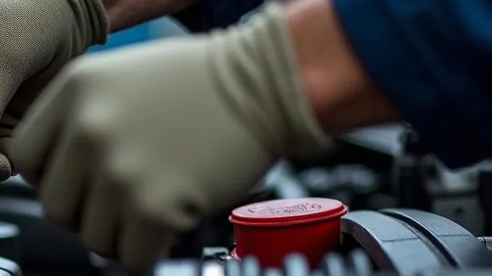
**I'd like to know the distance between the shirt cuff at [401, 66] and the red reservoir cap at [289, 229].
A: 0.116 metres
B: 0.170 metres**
B

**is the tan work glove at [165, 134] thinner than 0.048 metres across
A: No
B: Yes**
A

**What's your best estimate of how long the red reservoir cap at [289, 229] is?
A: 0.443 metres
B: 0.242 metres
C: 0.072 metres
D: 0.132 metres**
C

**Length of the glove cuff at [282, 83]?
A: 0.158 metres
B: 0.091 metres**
B

